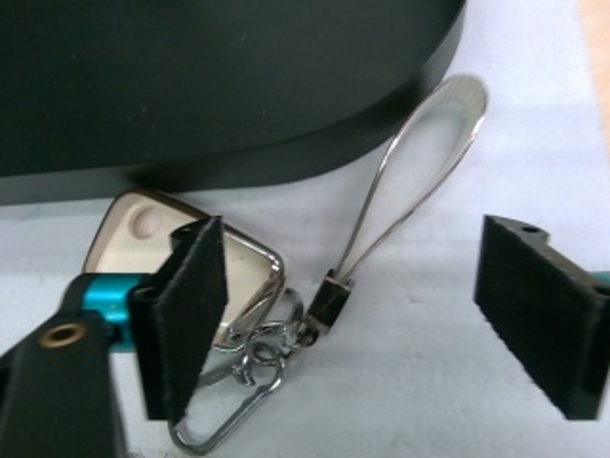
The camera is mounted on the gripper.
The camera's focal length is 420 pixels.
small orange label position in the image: Not found
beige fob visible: True
